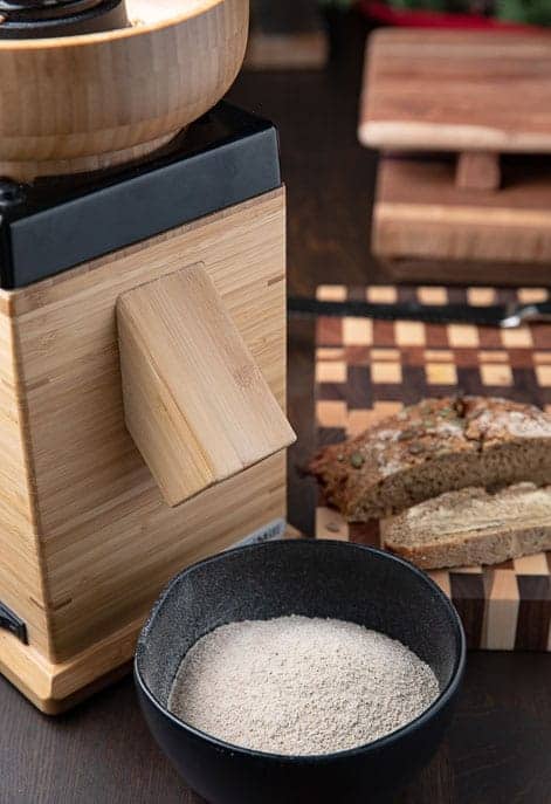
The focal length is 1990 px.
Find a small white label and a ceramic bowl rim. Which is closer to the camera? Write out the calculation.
Small white label: pixel (264, 534), depth ≈ 101.6 cm
Ceramic bowl rim: pixel (314, 756), depth ≈ 82.2 cm
Compare the depths: 82.2 < 101.6
Closer: ceramic bowl rim
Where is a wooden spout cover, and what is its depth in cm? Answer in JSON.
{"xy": [192, 385], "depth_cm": 87.5}
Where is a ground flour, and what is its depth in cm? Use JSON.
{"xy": [300, 685], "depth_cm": 89.6}
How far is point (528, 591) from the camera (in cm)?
98.4
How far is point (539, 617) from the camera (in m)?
0.98
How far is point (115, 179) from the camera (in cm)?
85.5
